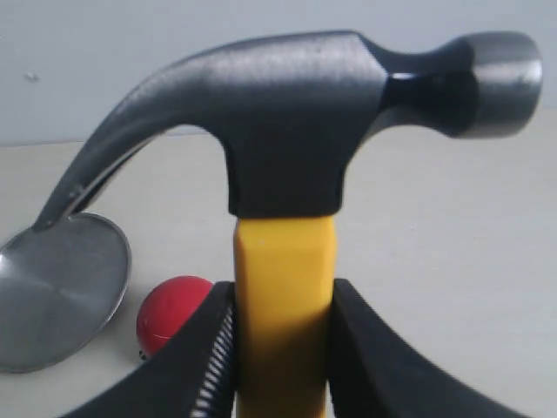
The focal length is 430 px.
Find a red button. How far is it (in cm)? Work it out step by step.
Position in the image: (170, 314)
Edge pixels: (138, 340), (195, 276)
Size in the image = √((195 − 138)² + (340 − 276)²) = 86 px
True size ≈ 8.3 cm
Distance from the camera = focal length × true size ÷ size in the image = 430 × 8.3 ÷ 86 = 41.5 cm
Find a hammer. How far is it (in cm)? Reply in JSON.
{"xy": [296, 157], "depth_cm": 8.7}
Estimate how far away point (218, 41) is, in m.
0.52
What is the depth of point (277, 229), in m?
0.09
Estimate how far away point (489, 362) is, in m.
0.41
